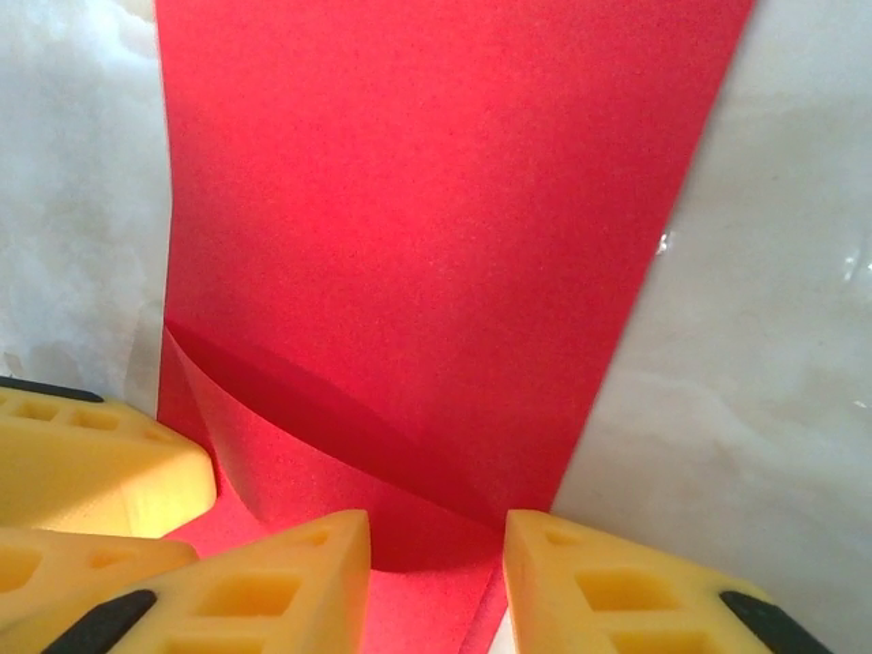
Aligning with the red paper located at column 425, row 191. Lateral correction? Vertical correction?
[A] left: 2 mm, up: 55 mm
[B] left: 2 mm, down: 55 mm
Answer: A
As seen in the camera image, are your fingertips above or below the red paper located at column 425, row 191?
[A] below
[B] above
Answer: A
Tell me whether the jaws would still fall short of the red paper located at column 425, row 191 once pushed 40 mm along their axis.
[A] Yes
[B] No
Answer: B
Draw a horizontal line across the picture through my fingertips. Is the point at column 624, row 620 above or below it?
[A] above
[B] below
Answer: B
